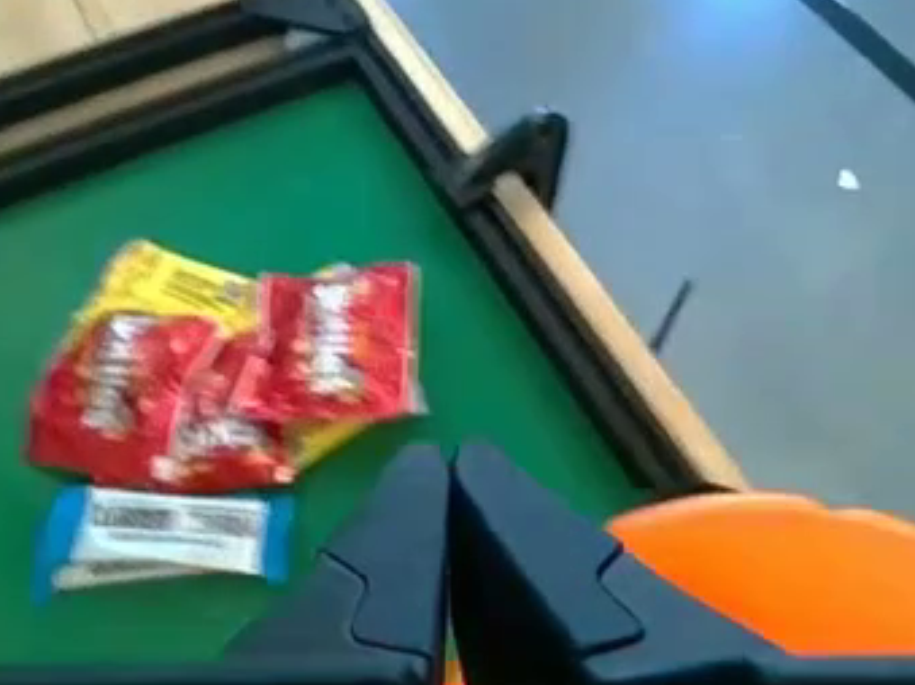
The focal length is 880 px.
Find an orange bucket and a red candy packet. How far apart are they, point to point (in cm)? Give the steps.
Orange bucket: at (843, 581), depth: about 22.9 cm
Red candy packet: at (338, 335), depth: about 37.7 cm
Gap across the image: about 15.2 cm
Depth gap = 37.7 - 22.9 = 14.8 cm
Total distance = sqrt(gap across the image^2 + depth gap^2) = sqrt(15.2^2 + 14.8^2) = 21.2 cm
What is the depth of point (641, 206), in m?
1.521
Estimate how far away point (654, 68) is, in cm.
169.9
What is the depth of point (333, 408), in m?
0.358
